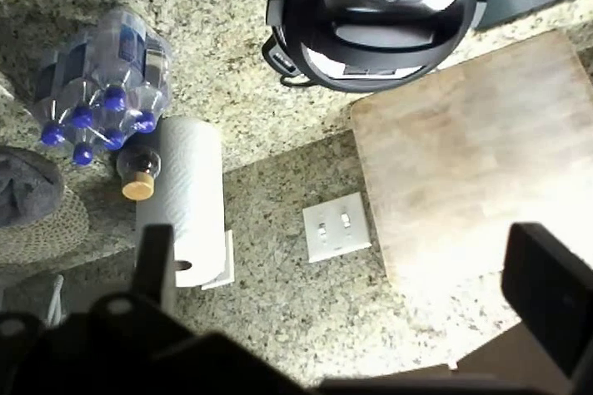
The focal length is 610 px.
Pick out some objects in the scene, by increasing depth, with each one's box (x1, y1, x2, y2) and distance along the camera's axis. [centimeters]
1. clear plastic water bottle: [91, 8, 147, 111], 90.7 cm
2. clear plastic water bottle: [52, 32, 100, 128], 90.7 cm
3. clear plastic water bottle: [127, 31, 171, 133], 93.5 cm
4. clear plastic water bottle: [96, 106, 137, 151], 93.6 cm
5. clear plastic water bottle: [29, 50, 58, 127], 93.7 cm
6. clear plastic water bottle: [116, 145, 162, 201], 98.8 cm
7. white paper towel roll: [136, 117, 226, 287], 107.7 cm
8. white light switch plate: [303, 192, 371, 263], 111.4 cm

